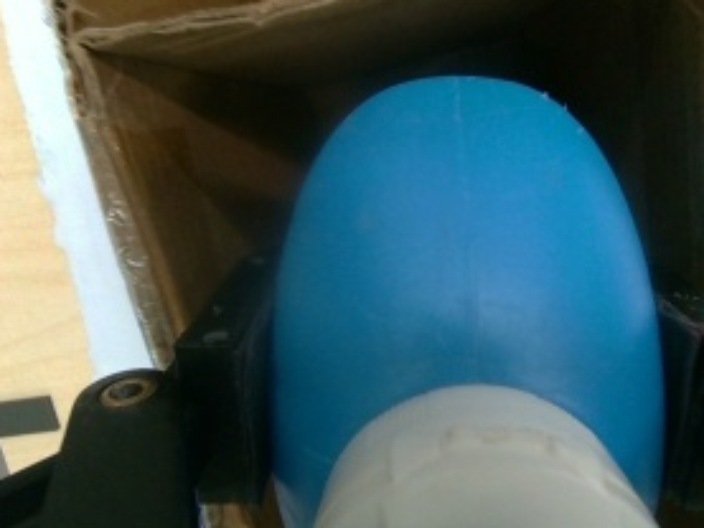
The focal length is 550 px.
**Can you measure the point at (151, 44) to the blue bottle located at (463, 275) (centimeters)?**
6.2

**Calculate the distance from the point at (260, 283) to the point at (588, 356). [centimeters]**
5.0

**distance from the point at (700, 468) to the point at (529, 59) (centimeters)?**
18.0

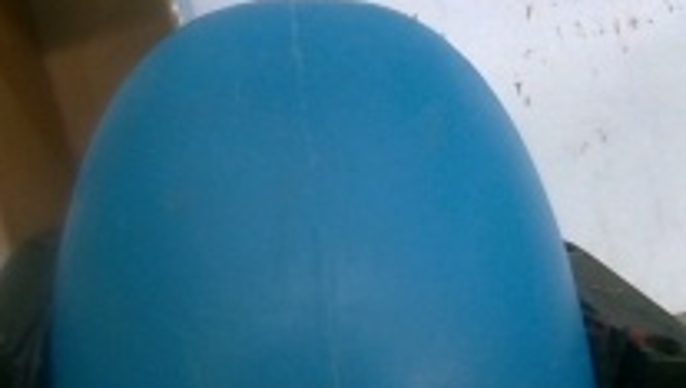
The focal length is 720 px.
**Can you measure the point at (246, 101) to the box located at (34, 11) (centimeters)?**
39.0

**Calculate the distance from the point at (41, 107) to the bottle located at (316, 263). [centimeters]**
36.6

**distance from the point at (309, 283) to the point at (140, 207) (centimeters)?**
2.1

